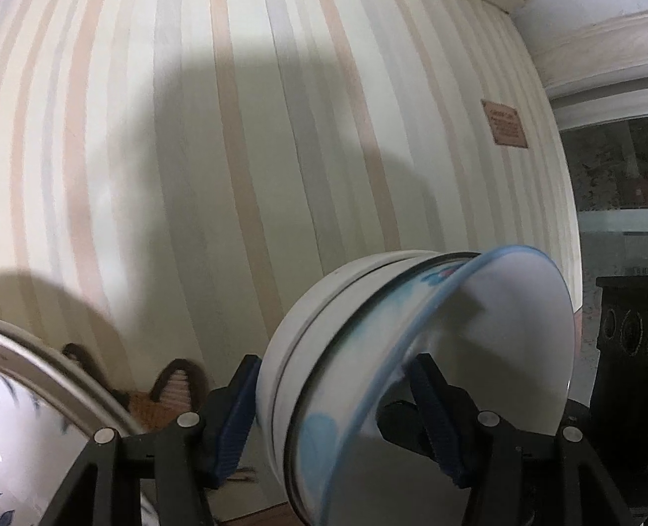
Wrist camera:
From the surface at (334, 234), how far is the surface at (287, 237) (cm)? 2.8 cm
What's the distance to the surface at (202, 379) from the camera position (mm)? 144 mm
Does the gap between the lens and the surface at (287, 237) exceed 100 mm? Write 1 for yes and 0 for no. 1
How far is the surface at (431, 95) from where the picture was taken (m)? 0.203 m
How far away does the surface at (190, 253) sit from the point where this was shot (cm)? 14.2 cm
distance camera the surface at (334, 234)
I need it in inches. 6.8 in
